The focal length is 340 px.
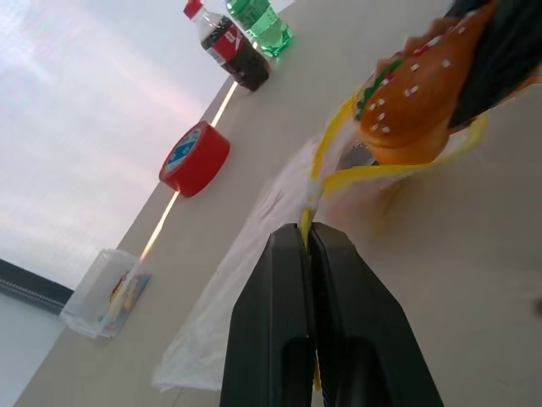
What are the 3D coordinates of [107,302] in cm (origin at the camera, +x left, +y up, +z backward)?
(21.5, -12.7, -43.6)

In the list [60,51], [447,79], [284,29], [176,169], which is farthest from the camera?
[60,51]

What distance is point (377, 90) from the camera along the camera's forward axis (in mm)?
125

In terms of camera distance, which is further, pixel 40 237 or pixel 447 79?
pixel 40 237

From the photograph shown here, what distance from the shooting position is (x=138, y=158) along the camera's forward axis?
81.5 cm

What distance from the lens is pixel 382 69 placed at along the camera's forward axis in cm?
12.7

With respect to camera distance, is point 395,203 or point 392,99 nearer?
point 392,99

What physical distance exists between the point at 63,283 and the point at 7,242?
14.0 cm

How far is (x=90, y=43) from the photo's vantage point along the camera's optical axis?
721mm

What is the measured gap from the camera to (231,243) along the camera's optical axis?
1.055 ft

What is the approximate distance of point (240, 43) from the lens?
0.507 meters

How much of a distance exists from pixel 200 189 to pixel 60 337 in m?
0.348

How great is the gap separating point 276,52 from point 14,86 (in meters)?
0.522

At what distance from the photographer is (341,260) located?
7.3 centimetres

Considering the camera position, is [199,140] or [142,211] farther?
[142,211]

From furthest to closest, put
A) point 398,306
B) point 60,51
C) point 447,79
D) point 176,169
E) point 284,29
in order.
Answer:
point 60,51, point 284,29, point 176,169, point 447,79, point 398,306

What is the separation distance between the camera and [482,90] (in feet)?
0.367

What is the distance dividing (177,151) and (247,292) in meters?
0.467

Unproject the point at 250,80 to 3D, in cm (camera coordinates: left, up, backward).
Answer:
(3.4, 20.5, -54.3)

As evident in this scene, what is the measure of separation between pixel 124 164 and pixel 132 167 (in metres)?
0.020

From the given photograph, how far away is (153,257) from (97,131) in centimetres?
44.9

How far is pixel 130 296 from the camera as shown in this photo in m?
0.406

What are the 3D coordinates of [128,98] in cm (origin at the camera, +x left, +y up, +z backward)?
(33.8, 25.4, -78.6)
